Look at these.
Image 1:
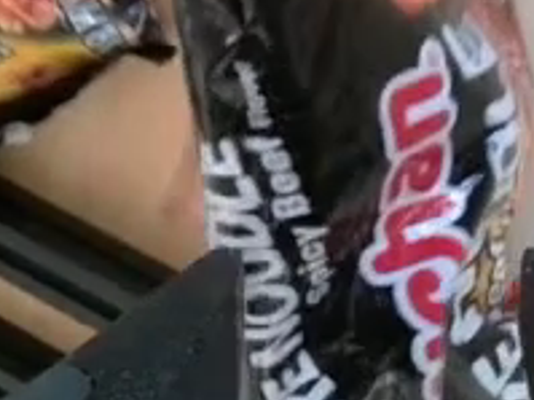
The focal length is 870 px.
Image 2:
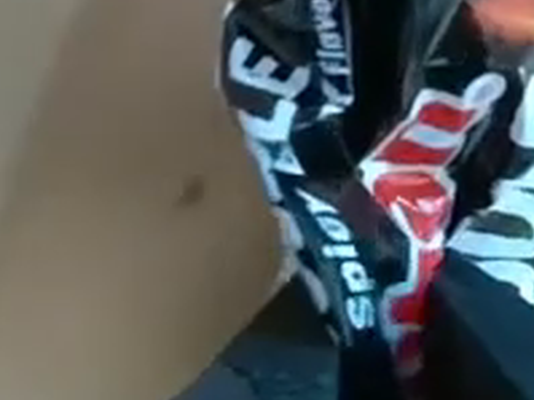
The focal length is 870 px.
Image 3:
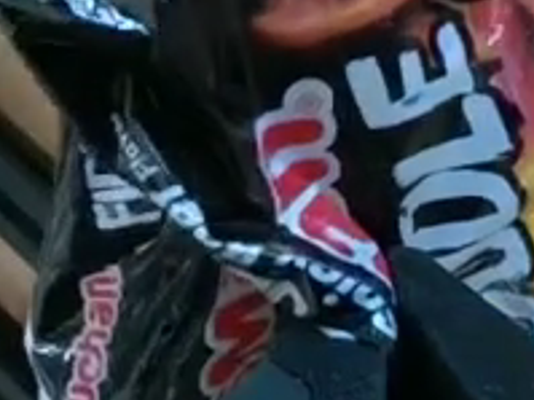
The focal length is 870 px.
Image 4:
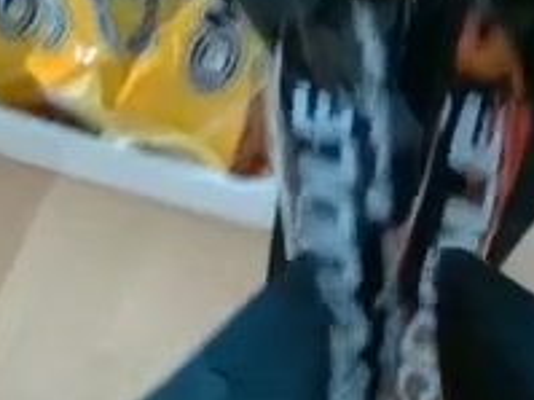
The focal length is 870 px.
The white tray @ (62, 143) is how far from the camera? 12.4 inches
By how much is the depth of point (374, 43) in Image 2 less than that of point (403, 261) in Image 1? 1.6 inches
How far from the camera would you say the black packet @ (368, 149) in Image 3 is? 4.0 inches
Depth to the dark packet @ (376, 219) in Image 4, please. 4.2 inches
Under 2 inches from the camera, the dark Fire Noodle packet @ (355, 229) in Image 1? No
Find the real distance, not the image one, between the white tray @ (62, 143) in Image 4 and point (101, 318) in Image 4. 3.0 inches
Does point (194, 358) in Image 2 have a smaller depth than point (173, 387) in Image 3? No
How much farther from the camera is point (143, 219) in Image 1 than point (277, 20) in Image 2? 7.4 inches
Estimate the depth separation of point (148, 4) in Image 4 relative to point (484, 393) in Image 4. 8.6 inches
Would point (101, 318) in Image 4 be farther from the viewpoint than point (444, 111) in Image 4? Yes
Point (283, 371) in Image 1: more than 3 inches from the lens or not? Yes
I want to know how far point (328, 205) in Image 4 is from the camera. 4.1 inches
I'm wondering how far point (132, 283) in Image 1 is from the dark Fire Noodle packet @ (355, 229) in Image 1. 6.0 inches
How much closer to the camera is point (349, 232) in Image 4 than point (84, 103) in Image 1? 6.2 inches
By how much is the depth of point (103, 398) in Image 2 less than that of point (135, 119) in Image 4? 5.2 inches
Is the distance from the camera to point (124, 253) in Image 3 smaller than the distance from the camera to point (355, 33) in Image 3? No
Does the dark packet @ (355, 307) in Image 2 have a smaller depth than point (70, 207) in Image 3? Yes
